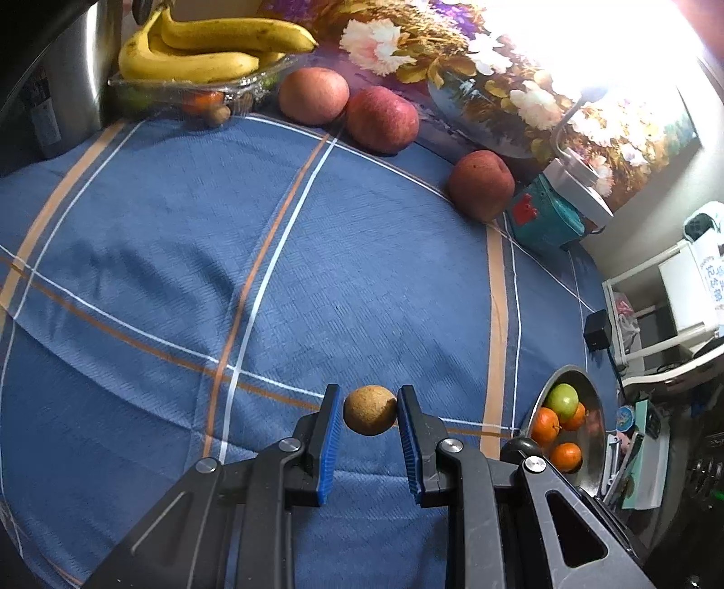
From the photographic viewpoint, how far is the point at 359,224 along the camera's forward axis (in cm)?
21.4

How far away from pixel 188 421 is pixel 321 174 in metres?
0.213

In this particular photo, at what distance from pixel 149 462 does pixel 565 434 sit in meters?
0.407

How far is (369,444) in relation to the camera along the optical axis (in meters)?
0.166

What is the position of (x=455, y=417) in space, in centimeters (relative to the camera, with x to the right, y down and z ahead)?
(6.9, 7.6, 19.8)

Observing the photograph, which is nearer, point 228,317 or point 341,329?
point 228,317

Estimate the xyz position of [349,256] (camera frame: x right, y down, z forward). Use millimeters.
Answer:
(-13, -46, 201)

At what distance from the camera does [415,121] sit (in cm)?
22.7

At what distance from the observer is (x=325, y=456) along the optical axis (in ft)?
0.241

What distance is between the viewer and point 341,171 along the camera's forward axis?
0.225 m

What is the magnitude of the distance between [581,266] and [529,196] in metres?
0.257

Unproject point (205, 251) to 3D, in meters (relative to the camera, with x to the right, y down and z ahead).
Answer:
(-0.106, -0.044, 0.157)

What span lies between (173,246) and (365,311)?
0.142 meters

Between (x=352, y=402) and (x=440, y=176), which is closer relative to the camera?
(x=352, y=402)

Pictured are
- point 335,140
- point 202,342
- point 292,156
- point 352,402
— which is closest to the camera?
point 352,402

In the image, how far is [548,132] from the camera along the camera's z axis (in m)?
0.239

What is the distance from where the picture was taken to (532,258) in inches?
12.65

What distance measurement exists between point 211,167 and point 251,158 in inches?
1.39

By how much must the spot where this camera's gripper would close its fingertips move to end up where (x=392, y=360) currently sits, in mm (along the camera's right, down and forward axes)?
(18, -6, 60)

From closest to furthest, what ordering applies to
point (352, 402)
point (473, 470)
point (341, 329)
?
1. point (473, 470)
2. point (352, 402)
3. point (341, 329)

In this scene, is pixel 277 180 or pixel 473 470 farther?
pixel 277 180

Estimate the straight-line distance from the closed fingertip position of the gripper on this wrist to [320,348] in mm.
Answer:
53

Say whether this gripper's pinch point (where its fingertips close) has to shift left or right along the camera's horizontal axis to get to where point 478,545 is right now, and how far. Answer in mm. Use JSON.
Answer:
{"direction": "right", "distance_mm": 23}

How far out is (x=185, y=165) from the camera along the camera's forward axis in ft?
0.544

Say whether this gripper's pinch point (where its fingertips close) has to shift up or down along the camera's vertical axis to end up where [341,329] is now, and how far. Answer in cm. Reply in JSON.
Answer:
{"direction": "up", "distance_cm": 2.8}

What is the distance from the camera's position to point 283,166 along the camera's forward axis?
0.203 meters

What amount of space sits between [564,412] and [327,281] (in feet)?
0.846
